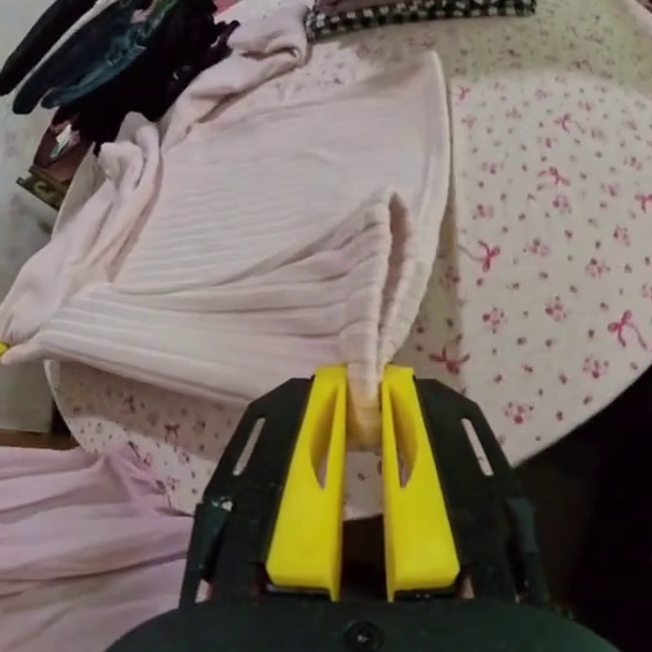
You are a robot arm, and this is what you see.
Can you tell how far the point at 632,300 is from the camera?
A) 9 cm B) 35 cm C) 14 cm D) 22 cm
D
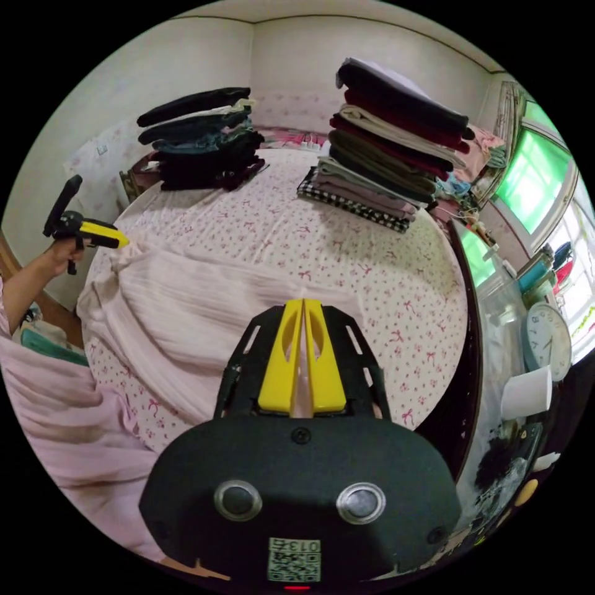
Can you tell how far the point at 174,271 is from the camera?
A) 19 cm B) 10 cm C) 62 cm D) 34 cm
D
